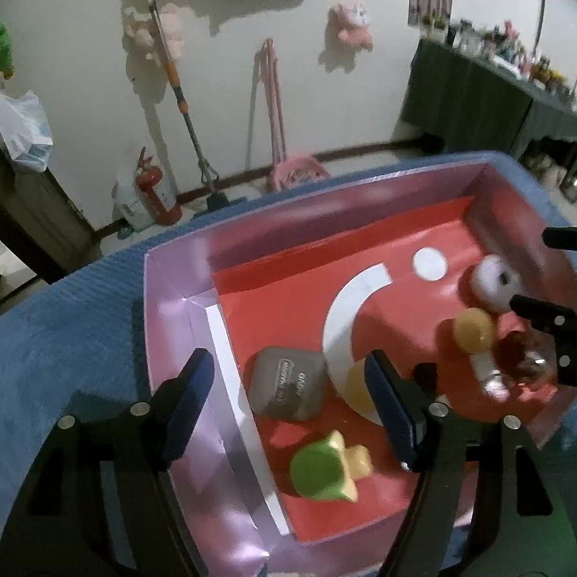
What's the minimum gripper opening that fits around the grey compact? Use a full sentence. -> The grey compact measures 47 millimetres across.
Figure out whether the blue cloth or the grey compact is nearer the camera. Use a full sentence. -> Comparing how far the grey compact and the blue cloth are from the camera, the nearer is the grey compact.
